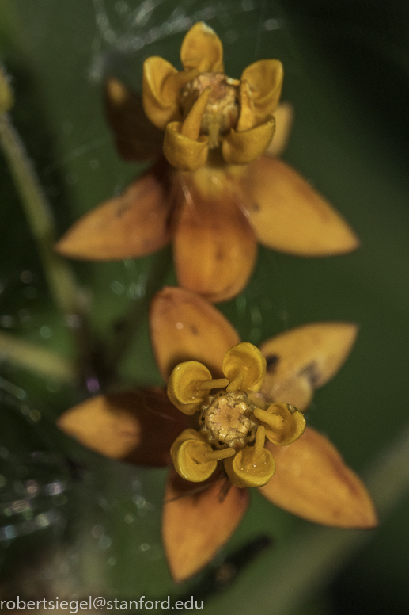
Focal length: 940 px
the milkweed flower located at (270, 390) width across ... 1.2 cm.
the milkweed flower located at (270, 390) distance from lens ... 4.0 cm.
